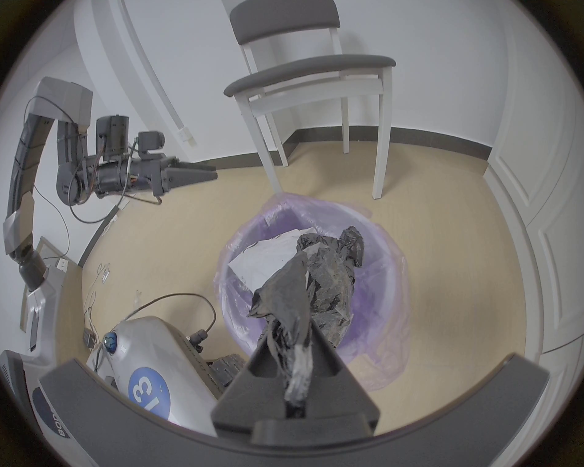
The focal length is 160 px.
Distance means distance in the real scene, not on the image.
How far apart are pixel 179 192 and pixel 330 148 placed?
43.57 inches

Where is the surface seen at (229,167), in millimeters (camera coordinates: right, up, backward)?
(-417, 438, -972)

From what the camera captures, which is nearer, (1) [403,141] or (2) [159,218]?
(1) [403,141]

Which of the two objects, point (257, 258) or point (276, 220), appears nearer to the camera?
point (257, 258)

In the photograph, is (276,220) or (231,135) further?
(231,135)

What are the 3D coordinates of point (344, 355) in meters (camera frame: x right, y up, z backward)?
(0.051, -0.117, -0.125)

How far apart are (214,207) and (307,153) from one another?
585 mm

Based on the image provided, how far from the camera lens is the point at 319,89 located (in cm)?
26.9

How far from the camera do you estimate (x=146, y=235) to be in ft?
2.711

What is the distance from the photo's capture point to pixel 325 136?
867mm

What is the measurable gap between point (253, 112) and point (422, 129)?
88.6 centimetres

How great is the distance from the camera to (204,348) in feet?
1.204

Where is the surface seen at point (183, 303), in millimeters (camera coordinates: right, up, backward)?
(-388, -250, -474)

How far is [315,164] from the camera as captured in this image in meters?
0.760

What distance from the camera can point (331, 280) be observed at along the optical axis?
0.087m

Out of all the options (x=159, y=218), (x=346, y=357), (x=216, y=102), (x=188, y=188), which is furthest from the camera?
(x=188, y=188)

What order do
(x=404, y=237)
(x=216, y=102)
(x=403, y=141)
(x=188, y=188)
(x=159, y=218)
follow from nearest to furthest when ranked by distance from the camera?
(x=404, y=237)
(x=216, y=102)
(x=403, y=141)
(x=159, y=218)
(x=188, y=188)

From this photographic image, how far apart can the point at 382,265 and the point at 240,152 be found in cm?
93.7

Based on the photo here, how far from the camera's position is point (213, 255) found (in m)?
0.568

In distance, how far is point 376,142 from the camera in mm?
772

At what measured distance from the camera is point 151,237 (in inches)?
31.43

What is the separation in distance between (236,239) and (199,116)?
3.084 ft

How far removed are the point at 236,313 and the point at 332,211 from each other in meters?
0.190
